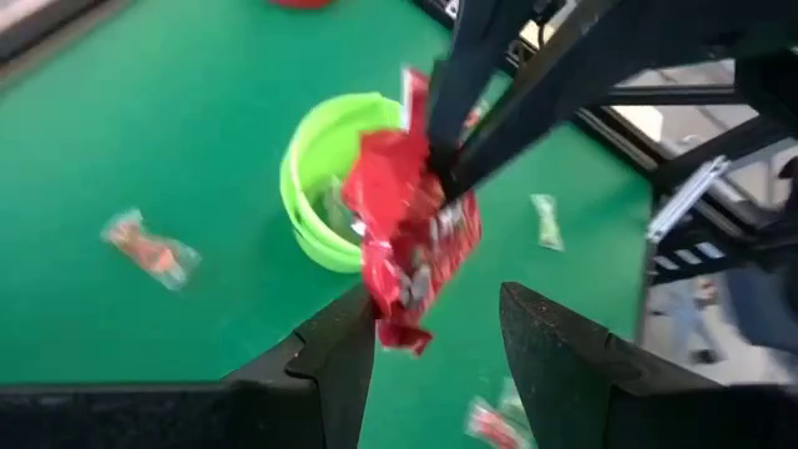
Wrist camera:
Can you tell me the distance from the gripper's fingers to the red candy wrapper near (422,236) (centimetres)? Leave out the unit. 2.3
